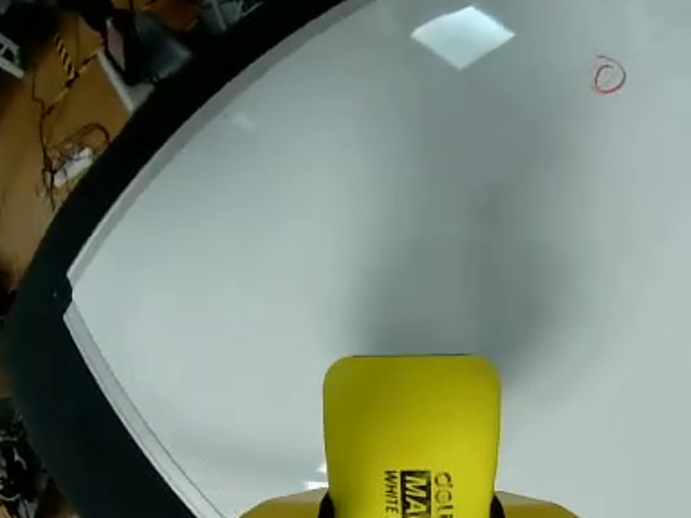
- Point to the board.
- <421, 215>
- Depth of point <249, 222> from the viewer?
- 20.8 cm
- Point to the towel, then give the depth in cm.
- not in view
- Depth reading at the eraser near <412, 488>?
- 7.8 cm
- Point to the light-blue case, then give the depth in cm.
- no light-blue case in this image
